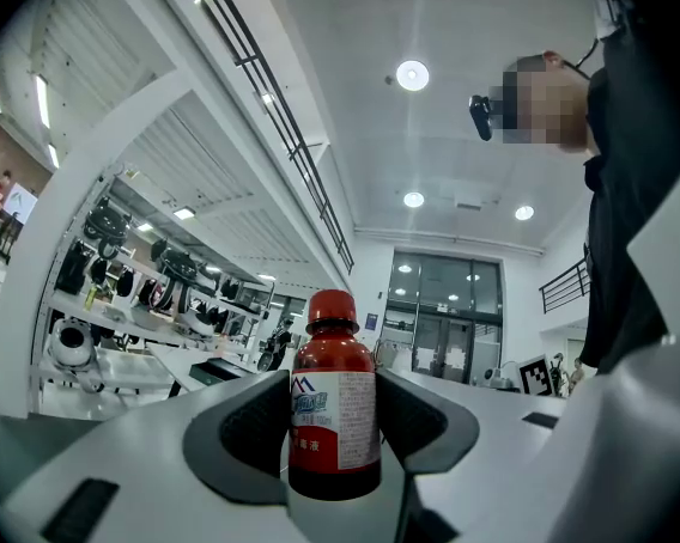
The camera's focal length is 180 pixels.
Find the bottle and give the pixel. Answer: x=334, y=396
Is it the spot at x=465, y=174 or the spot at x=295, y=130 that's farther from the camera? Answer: the spot at x=465, y=174
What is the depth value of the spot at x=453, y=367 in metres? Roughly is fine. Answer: around 4.1 metres
